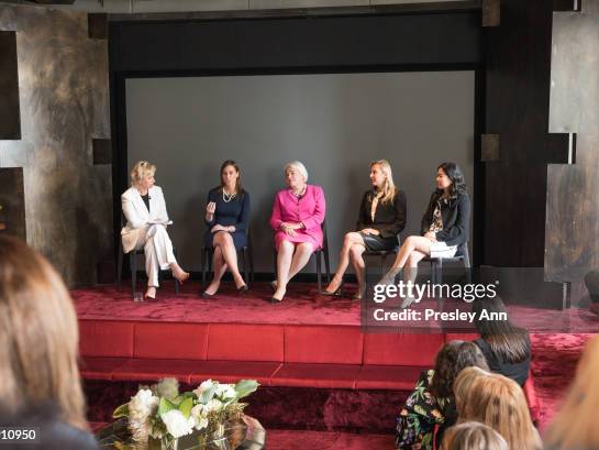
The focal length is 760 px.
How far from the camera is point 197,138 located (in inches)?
274

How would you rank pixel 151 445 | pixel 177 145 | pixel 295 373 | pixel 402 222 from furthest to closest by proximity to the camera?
1. pixel 177 145
2. pixel 402 222
3. pixel 295 373
4. pixel 151 445

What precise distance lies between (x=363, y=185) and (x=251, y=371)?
257 centimetres

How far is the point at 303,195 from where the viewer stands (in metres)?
6.18

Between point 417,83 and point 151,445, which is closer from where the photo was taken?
point 151,445

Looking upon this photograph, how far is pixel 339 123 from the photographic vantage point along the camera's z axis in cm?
674

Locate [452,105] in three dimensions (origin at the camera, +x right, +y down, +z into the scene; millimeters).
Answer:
(1315, -1032, 6550)

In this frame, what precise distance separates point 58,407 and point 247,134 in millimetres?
5953

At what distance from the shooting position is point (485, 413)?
2.29 meters

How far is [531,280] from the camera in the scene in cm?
537

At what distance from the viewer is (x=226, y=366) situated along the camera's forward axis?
4805mm

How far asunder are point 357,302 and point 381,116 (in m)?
1.81

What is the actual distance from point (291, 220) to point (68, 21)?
2551mm

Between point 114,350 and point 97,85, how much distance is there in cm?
267

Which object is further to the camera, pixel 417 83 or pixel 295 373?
pixel 417 83

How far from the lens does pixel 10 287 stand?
1.01m

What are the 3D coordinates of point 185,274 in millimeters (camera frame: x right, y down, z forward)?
(-916, 396, 6098)

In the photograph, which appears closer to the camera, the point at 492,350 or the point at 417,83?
the point at 492,350

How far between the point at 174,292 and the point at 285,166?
1471 millimetres

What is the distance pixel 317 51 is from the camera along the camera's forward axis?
21.8 ft

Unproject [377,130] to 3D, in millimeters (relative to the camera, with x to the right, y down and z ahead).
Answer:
(688, -833, 6707)

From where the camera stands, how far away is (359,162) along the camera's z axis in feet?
22.2

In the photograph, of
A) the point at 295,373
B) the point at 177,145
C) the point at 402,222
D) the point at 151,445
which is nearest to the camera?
the point at 151,445
